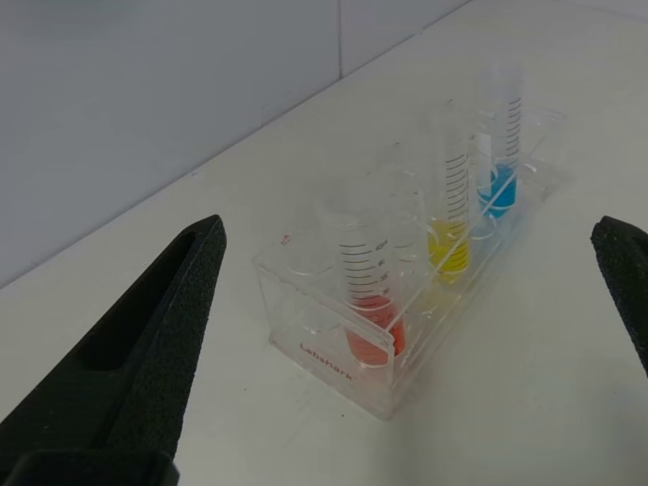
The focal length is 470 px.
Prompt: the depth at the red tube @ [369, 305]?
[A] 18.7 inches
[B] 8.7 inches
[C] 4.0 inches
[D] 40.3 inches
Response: [B]

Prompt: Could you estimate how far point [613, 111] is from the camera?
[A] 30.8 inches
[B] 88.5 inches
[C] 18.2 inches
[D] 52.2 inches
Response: [C]

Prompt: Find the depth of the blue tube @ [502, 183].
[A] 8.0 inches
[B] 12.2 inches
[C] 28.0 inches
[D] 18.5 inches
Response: [B]

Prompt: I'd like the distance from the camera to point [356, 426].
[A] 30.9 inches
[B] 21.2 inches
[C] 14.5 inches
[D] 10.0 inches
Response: [D]

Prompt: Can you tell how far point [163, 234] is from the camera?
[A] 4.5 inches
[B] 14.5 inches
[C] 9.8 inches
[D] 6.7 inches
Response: [B]

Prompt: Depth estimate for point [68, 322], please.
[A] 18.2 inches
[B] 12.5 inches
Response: [B]

